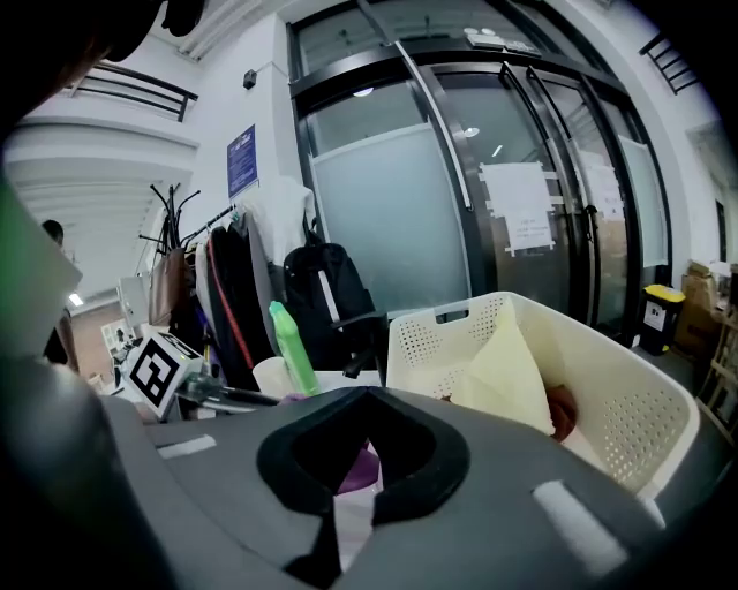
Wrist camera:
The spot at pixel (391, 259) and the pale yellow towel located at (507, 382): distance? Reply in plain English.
The estimated distance from the pale yellow towel located at (507, 382) to the spot at pixel (391, 259) is 101.1 cm.
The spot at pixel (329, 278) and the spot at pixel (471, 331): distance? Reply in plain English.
The estimated distance from the spot at pixel (471, 331) to the spot at pixel (329, 278) is 50.8 cm.
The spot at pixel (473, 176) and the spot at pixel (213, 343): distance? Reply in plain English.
The estimated distance from the spot at pixel (213, 343) to the spot at pixel (473, 176) is 160.3 cm.
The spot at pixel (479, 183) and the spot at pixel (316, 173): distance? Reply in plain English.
The estimated distance from the spot at pixel (316, 173) to the spot at pixel (479, 183) is 109.3 cm.
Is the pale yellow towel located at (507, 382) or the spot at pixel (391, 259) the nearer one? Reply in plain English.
Depth-wise, of the pale yellow towel located at (507, 382) and the spot at pixel (391, 259), the nearer is the pale yellow towel located at (507, 382).
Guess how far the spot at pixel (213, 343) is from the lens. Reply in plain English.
The spot at pixel (213, 343) has a depth from the camera of 61.0 cm.
